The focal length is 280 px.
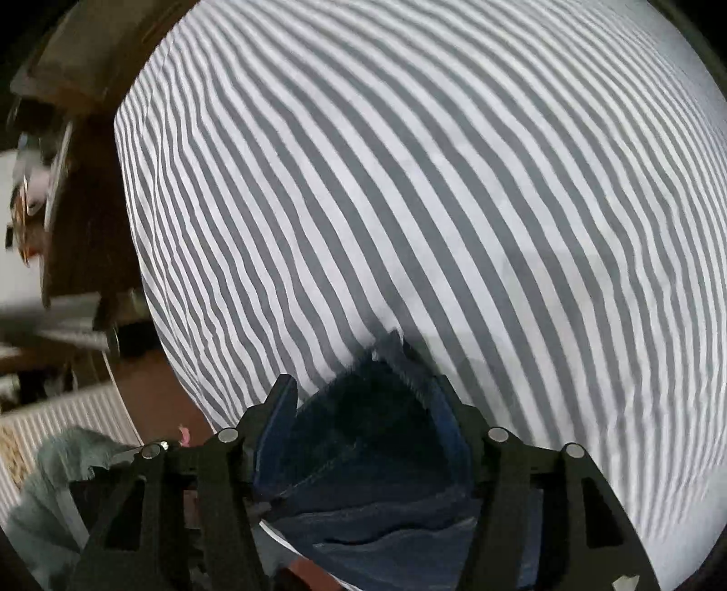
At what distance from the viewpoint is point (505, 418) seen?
0.161m

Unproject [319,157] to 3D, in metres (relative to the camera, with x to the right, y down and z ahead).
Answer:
(-0.030, -0.109, 0.180)

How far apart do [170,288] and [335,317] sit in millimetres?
215

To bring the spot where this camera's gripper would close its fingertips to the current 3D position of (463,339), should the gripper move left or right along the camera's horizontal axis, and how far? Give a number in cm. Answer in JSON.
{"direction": "right", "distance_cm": 6.3}

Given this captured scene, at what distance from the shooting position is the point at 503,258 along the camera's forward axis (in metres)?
0.150

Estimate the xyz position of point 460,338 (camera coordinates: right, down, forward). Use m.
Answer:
(0.062, 0.019, 0.165)

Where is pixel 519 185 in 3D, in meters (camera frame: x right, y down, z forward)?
(0.097, -0.075, 0.139)

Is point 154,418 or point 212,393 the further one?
point 154,418

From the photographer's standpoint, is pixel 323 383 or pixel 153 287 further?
pixel 153 287

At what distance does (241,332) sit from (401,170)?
0.600 feet

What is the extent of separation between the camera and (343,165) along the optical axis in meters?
0.175

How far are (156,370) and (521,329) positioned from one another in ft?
5.139

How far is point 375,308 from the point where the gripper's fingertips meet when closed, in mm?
65

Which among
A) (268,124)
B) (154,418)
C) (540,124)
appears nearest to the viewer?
(540,124)

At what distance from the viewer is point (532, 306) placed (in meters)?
0.147

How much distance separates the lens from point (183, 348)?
274 millimetres

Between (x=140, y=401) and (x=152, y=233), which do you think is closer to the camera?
(x=152, y=233)

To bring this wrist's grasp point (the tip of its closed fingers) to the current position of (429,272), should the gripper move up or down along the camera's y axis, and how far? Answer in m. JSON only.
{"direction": "up", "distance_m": 0.059}

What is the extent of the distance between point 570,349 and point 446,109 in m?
0.176

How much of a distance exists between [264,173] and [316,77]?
95 mm

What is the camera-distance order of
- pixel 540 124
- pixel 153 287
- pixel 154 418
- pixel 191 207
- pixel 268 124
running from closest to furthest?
pixel 540 124 → pixel 268 124 → pixel 191 207 → pixel 153 287 → pixel 154 418

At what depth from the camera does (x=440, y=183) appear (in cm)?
15.6

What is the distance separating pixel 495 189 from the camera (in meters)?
0.144

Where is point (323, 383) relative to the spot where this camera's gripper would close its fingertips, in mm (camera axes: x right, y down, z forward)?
(-29, 20, 76)

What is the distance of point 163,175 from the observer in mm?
245

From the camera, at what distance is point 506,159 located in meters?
0.138

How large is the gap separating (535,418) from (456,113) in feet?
0.689
